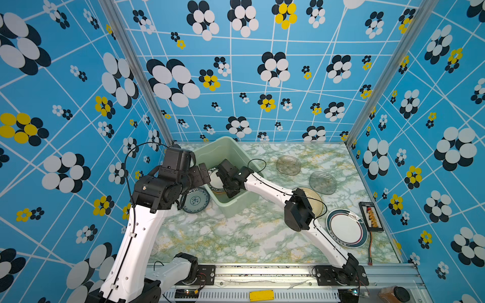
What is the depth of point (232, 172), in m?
0.761
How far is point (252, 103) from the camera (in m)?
1.057
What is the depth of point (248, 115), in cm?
111.3
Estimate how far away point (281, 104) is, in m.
1.059
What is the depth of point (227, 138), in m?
0.990
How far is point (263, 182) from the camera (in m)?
0.667
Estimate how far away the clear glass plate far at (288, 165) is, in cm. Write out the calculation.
Edge pixels: (275, 165), (301, 165)
True size ≈ 15.3 cm
Apparent size = 301 − 275 = 26 px
Focal length ≈ 190 px
Distance = focal length × true size / apparent size = 190 × 15.3 / 26 = 111.8 cm
